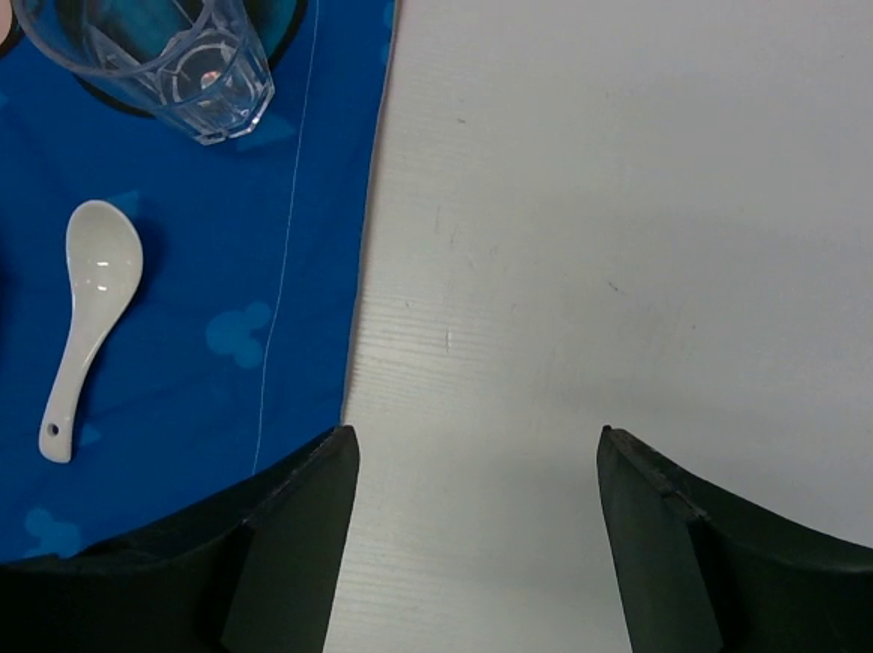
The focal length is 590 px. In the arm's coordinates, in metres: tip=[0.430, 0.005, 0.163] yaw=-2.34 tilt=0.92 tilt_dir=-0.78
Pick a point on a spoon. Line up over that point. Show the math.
Spoon: pixel (87, 308)
Spot straight below the gripper: (477, 418)
Gap right in the image ≈ -0.204 m
Gap up in the image ≈ 0.058 m
Image right, in the arm's axes = (cos(yaw), sin(yaw)) = (cos(-2.34), sin(-2.34)) = (-0.696, -0.718)
Image up, in the arm's axes = (-sin(yaw), cos(yaw)) = (0.718, -0.696)
Move = gap right × image right + gap up × image up = -0.204 × (-0.696, -0.718) + 0.058 × (0.718, -0.696) = (0.184, 0.106) m
New position = tip + move = (0.430, 0.005) + (0.184, 0.106) = (0.614, 0.111) m
Length of the move = √(0.184² + 0.106²) = 0.212 m
Lined up before the move (within 0.02 m)? 0.212 ≥ 0.02, so no
